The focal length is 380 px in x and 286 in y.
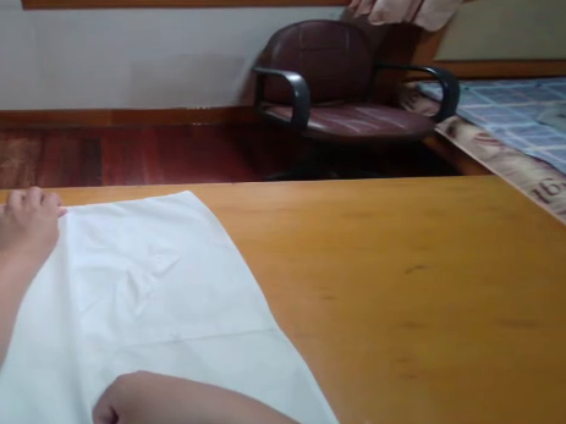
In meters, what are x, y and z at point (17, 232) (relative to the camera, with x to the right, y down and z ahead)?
(-0.306, 0.042, 0.396)

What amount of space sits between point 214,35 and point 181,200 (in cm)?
133.8

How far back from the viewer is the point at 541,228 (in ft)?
2.531

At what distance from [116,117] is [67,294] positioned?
1607 millimetres

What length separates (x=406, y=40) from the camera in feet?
5.737

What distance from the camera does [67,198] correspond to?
51.0 centimetres

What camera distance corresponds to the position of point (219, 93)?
176.9 centimetres

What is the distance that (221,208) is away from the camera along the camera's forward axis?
0.628 metres

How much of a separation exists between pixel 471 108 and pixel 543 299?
1.323 m

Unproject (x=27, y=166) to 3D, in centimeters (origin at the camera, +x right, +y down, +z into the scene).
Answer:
(-104.3, -24.2, 138.6)

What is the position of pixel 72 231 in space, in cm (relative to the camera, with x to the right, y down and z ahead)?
(-27.2, 4.3, 47.0)

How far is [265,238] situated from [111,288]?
0.247 m

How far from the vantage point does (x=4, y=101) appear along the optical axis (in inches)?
52.73

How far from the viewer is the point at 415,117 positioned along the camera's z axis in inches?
67.20

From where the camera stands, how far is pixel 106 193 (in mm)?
547

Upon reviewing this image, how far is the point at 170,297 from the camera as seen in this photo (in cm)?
46.0

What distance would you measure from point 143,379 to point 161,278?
158 mm
